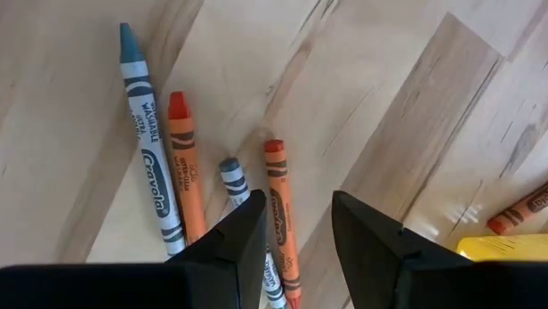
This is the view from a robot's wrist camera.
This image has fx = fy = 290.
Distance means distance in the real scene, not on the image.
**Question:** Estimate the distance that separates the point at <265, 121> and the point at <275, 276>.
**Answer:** Straight line: 7.4cm.

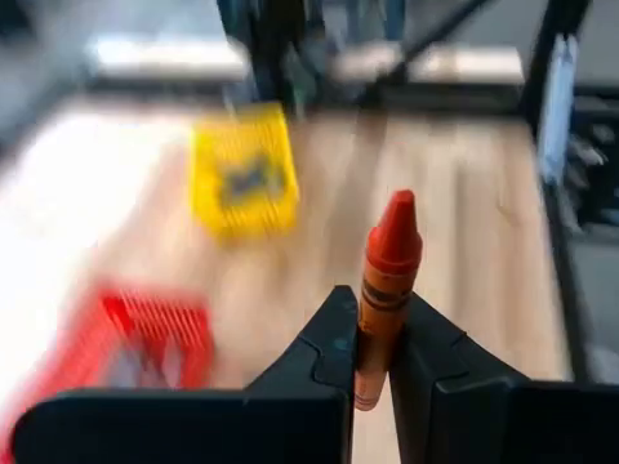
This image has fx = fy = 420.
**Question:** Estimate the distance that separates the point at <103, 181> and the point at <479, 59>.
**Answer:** Straight line: 58.7cm.

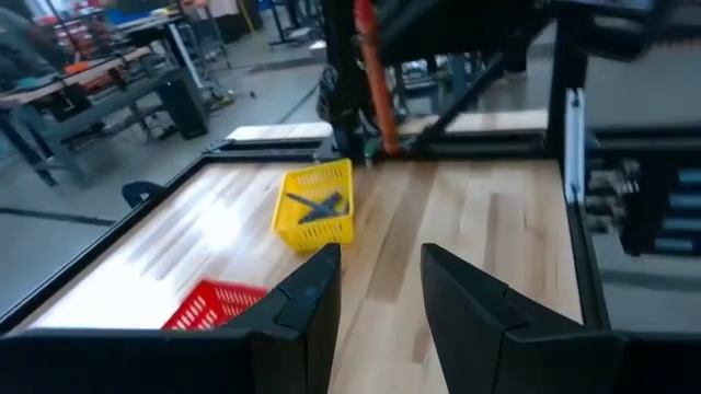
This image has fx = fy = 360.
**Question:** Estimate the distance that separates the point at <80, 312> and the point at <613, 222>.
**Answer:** Straight line: 84.3cm.

